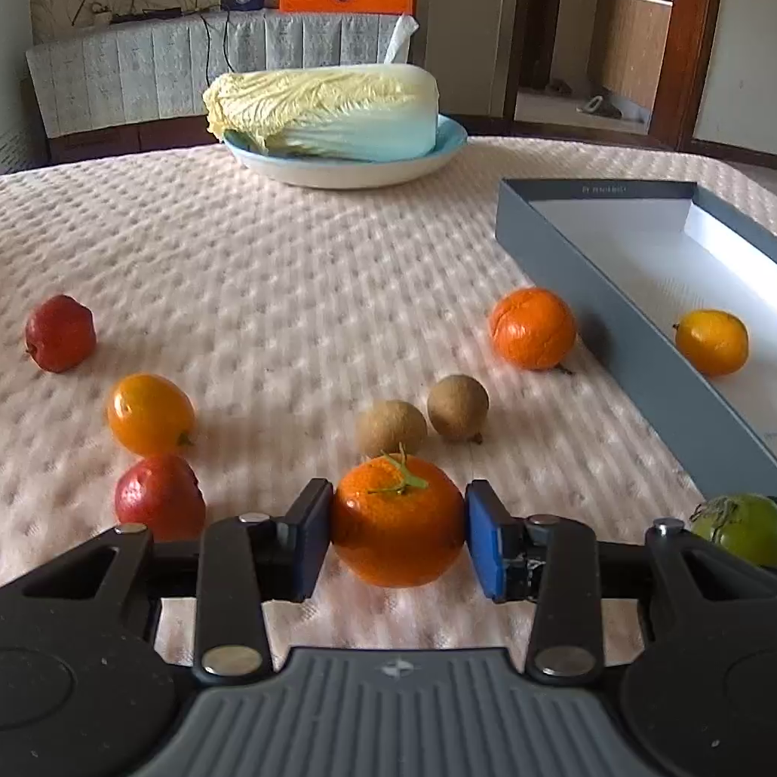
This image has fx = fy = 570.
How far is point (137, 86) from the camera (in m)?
1.463
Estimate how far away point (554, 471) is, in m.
0.211
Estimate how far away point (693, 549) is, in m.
0.085
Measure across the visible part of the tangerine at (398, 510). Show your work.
True span ≈ 3.6 cm
Opposite edges: (398, 454), (398, 587)
Apparent span = 587 - 454 = 133 px
